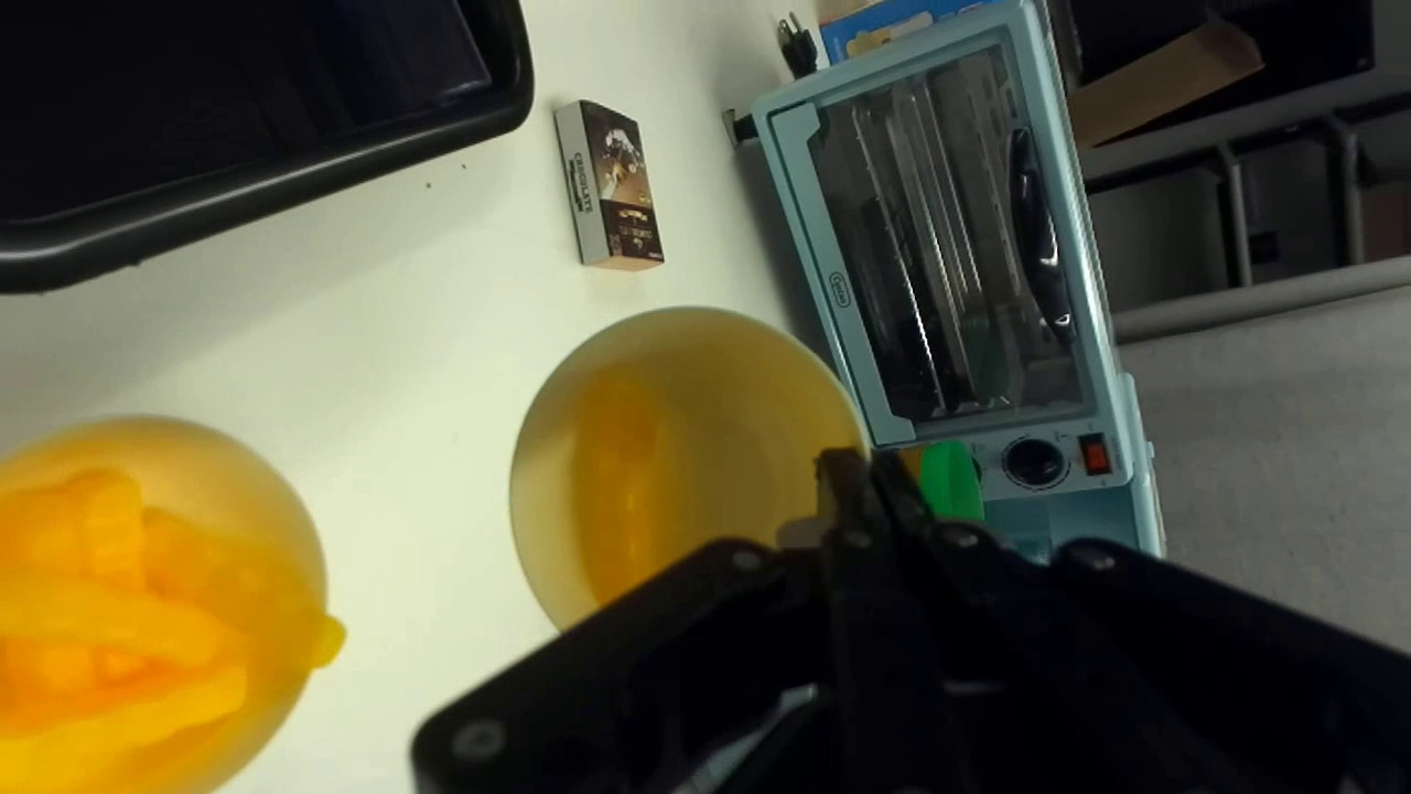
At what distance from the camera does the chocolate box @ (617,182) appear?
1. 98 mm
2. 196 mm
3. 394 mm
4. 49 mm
3. 394 mm
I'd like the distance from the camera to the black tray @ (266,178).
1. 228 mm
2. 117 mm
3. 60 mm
1. 228 mm
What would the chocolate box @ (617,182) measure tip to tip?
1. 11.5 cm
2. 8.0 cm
2. 8.0 cm
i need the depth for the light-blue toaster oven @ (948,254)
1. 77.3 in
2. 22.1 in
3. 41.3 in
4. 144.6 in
2. 22.1 in
